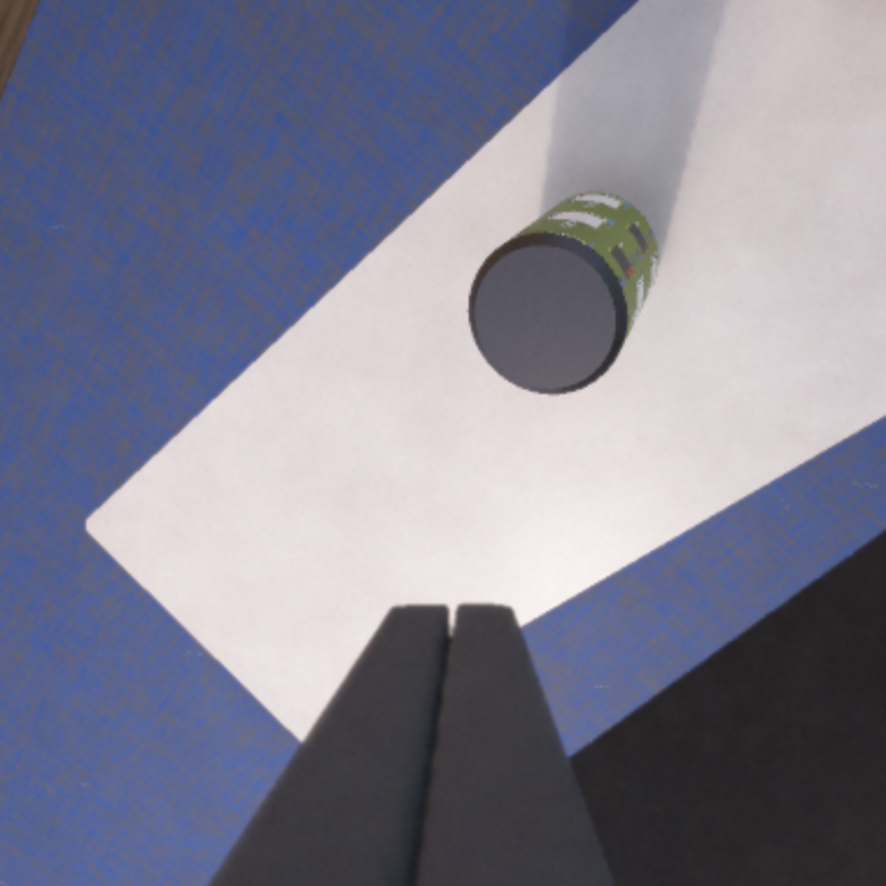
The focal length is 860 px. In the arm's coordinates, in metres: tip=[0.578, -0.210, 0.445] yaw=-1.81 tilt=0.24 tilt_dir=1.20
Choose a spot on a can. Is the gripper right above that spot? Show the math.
Can: at (565, 294)
Where the gripper would land: (685, 200)
Gap right in the picture ≈ -0.036 m
Gap up in the picture ≈ -0.020 m
Picture right, in the arm's axes = (cos(yaw), sin(yaw)) = (cos(-1.81), sin(-1.81)) = (-0.237, -0.972)
Picture up, in the arm's axes = (-sin(yaw), cos(yaw)) = (0.972, -0.237)
Move = gap right * picture right + gap up * picture up = -0.036 * (-0.237, -0.972) + (-0.020) * (0.972, -0.237) = (-0.011, 0.040) m
New position = tip + move = (0.578, -0.210) + (-0.011, 0.040) = (0.567, -0.170) m
Distance to move = sqrt((-0.011)^2 + 0.040^2) = 0.041 m
Lined up (within 0.02 m)? 0.041 >= 0.02, so no
